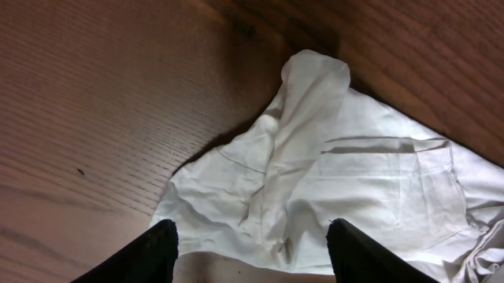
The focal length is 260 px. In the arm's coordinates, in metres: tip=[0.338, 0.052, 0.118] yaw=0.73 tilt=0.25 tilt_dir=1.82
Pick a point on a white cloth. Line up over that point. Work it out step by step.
White cloth: pixel (333, 159)
Spot straight below the gripper: (236, 152)
Offset right in the image ~ 0.080 m
Offset up in the image ~ -0.008 m
Image right, in the arm's axes = (cos(yaw), sin(yaw)) = (cos(0.73), sin(0.73)) = (0.745, 0.667)
Image up, in the arm's axes = (-sin(yaw), cos(yaw)) = (-0.667, 0.745)
Move = offset right * image right + offset up * image up = 0.080 * (0.745, 0.667) + (-0.008) * (-0.667, 0.745) = (0.065, 0.047) m
Goal = tip + move = (0.338, 0.052) + (0.065, 0.047) = (0.403, 0.099) m
Distance to move = sqrt(0.065**2 + 0.047**2) = 0.080 m
Lined up before moving (within 0.02 m)? 0.080 >= 0.02, so no
